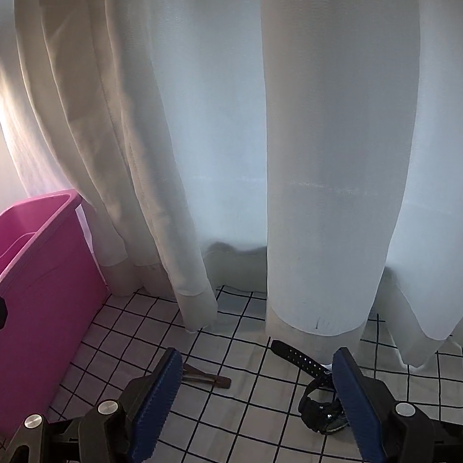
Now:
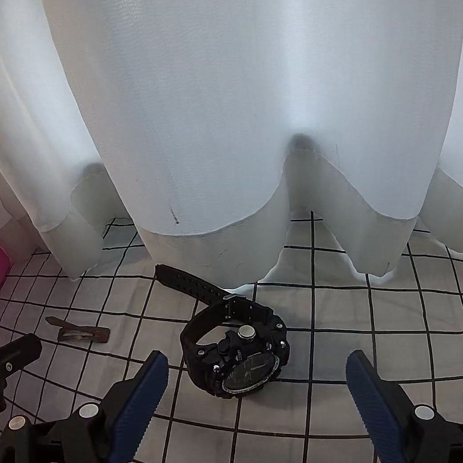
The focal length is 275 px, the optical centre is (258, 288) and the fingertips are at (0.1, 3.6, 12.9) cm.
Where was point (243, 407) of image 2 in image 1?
[328, 441]
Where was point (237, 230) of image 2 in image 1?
[347, 335]
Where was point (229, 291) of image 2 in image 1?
[326, 368]
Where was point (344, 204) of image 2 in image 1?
[404, 320]
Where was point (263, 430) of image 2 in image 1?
[338, 455]
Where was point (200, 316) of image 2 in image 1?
[314, 384]
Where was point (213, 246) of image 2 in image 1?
[330, 343]
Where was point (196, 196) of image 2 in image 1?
[334, 317]
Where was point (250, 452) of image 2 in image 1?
out of view
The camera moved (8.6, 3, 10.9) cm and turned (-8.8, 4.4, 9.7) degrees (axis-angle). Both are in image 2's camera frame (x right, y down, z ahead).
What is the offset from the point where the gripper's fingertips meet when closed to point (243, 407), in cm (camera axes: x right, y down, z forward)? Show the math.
Same point in image 1: (328, 441)
Lens distortion: too large to triangulate
Estimated depth ≈ 17.2 cm
Right of the camera ≈ -1.0 cm
Down from the camera ≈ 8.0 cm
Offset = (right, down, depth) - fingertips = (-1.0, 8.0, 17.2) - (0.1, 3.6, 12.9) = (-1.1, 4.4, 4.3) cm
Between the fingers? no
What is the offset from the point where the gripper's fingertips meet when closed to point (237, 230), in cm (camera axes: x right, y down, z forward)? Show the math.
Same point in image 1: (347, 335)
Lens distortion: too large to triangulate
Estimated depth ≈ 17.4 cm
Right of the camera = (x - centre x) × depth / focal length = (237 - 258) × 17.4 / 275 = -1.3 cm
Down from the camera = (y - centre y) × depth / focal length = (230 - 288) × 17.4 / 275 = -3.7 cm
Offset = (right, down, depth) - fingertips = (-1.3, -3.7, 17.4) - (0.1, 3.6, 12.9) = (-1.4, -7.3, 4.5) cm
Between the fingers? no
